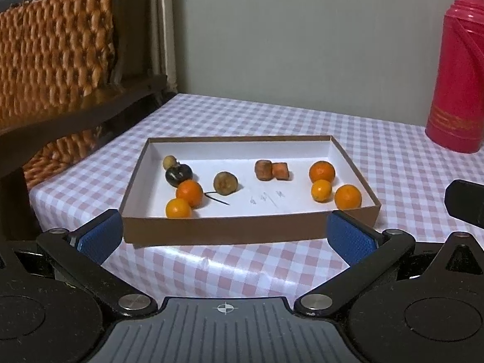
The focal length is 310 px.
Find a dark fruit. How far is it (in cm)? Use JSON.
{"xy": [178, 173], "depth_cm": 46.9}
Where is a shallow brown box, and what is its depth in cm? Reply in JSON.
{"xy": [282, 202], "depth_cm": 43.9}
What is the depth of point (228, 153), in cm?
54.3
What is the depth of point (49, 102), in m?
0.85
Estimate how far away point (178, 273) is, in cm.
35.2
